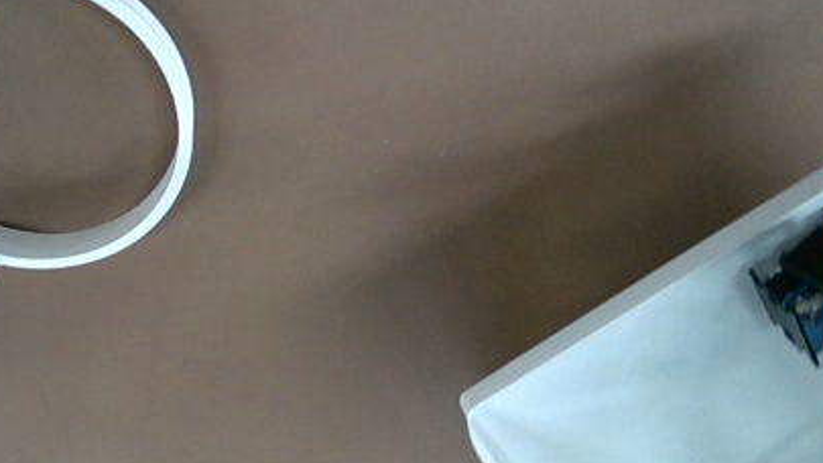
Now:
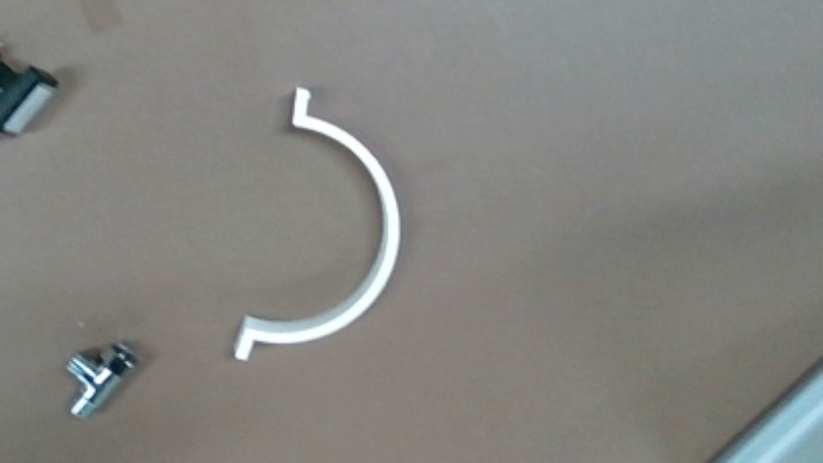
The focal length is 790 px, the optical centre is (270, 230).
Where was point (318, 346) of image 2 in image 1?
[86, 264]
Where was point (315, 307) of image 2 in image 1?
[88, 219]
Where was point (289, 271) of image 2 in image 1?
[47, 171]
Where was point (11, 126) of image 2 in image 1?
out of view
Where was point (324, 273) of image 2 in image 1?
[94, 177]
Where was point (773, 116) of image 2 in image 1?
[726, 29]
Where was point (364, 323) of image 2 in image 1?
[148, 243]
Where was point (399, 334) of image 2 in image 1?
[193, 258]
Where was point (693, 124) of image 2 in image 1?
[620, 29]
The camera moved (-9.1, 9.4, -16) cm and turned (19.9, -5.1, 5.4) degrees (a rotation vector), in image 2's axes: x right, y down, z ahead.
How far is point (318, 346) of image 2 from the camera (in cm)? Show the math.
Match in image 1: (86, 264)
Lens distortion: small
With the camera's turn undone = (86, 264) rotated by (-19.9, 5.1, -5.4) degrees = (165, 567)
Shift in y = 567 - 346 = 221 px
Pixels from centre = 567 - 230 = 337 px
Depth = (focal length * move down - pixels from centre * move ahead) / shift = (790 * 9.4 - 337 * (-16)) / 221 = (7426 - (-5392)) / 221 = 12818 / 221 = 58.0 cm
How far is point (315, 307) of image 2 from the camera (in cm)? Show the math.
Match in image 1: (88, 219)
Lens distortion: small
With the camera's turn undone = (88, 219) rotated by (-19.9, 5.1, -5.4) degrees = (166, 516)
Shift in y = 516 - 307 = 209 px
Pixels from centre = 516 - 230 = 286 px
Depth = (focal length * move down - pixels from centre * move ahead) / shift = (790 * 9.4 - 286 * (-16)) / 209 = (7426 - (-4576)) / 209 = 12002 / 209 = 57.4 cm
